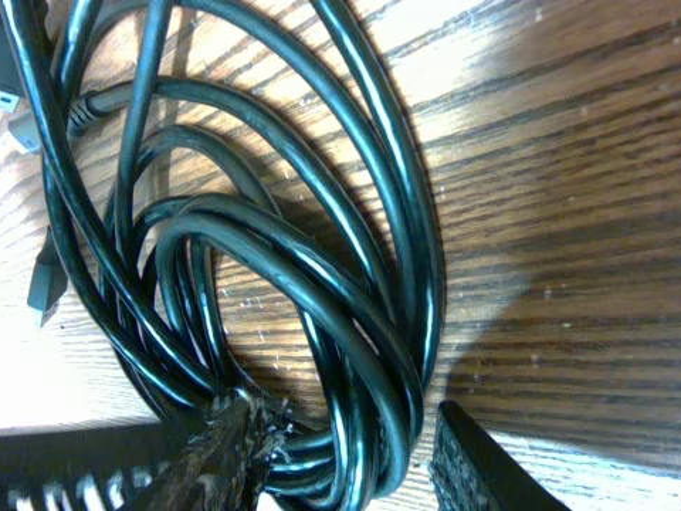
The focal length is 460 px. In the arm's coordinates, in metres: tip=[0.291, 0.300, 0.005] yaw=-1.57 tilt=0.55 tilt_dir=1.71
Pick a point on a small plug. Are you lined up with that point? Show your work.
Small plug: at (50, 277)
Going straight down, the gripper lands at: (362, 412)
Offset right in the picture ≈ -0.138 m
Offset up in the picture ≈ -0.014 m (measured parallel to the ground, though from here the point appears above the landing spot)
Picture right, in the arm's axes = (cos(yaw), sin(yaw)) = (cos(-1.57), sin(-1.57)) = (0.001, -1.000)
Picture up, in the arm's axes = (-sin(yaw), cos(yaw)) = (1.000, 0.001)
Move = offset right × picture right + offset up × picture up = -0.138 × (0.001, -1.000) + (-0.014) × (1.000, 0.001) = (-0.014, 0.138) m
New position = tip + move = (0.291, 0.300) + (-0.014, 0.138) = (0.277, 0.438) m
Length of the move = √((-0.014)² + 0.138²) = 0.139 m
Lined up (within 0.02 m)? 0.139 ≥ 0.02, so no
